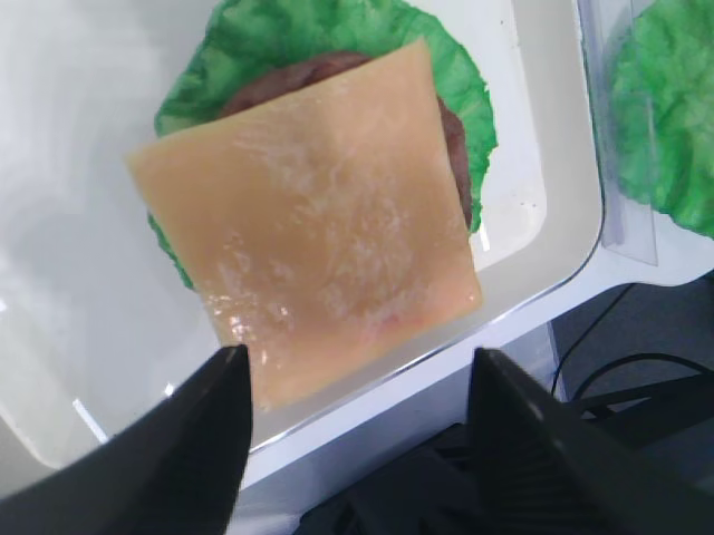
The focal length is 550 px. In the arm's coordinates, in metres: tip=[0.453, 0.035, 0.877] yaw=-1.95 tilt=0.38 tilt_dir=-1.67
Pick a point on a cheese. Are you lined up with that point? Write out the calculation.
Cheese: at (306, 208)
Where the gripper would land: (307, 301)
Error right in the picture ≈ 0.000 m
Error up in the picture ≈ 0.028 m
Picture right, in the arm's axes = (cos(yaw), sin(yaw)) = (cos(-1.95), sin(-1.95)) = (-0.370, -0.929)
Picture up, in the arm's axes = (-sin(yaw), cos(yaw)) = (0.929, -0.370)
Move = error right × picture right + error up × picture up = 0.000 × (-0.370, -0.929) + 0.028 × (0.929, -0.370) = (0.026, -0.010) m
Target = tip + move = (0.453, 0.035) + (0.026, -0.010) = (0.479, 0.025) m
Length of the move = √(0.026² + (-0.010)²) = 0.028 m
Lined up (within 0.02 m)? 0.028 ≥ 0.02, so no
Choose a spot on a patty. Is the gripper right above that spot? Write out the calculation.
Patty: at (283, 80)
Where the gripper would land: (307, 301)
Error right in the picture ≈ -0.003 m
Error up in the picture ≈ 0.061 m
Picture right, in the arm's axes = (cos(yaw), sin(yaw)) = (cos(-1.95), sin(-1.95)) = (-0.370, -0.929)
Picture up, in the arm's axes = (-sin(yaw), cos(yaw)) = (0.929, -0.370)
Move = error right × picture right + error up × picture up = -0.003 × (-0.370, -0.929) + 0.061 × (0.929, -0.370) = (0.058, -0.020) m
Target = tip + move = (0.453, 0.035) + (0.058, -0.020) = (0.511, 0.015) m
Length of the move = √(0.058² + (-0.020)²) = 0.061 m
Lined up (within 0.02 m)? 0.061 ≥ 0.02, so no
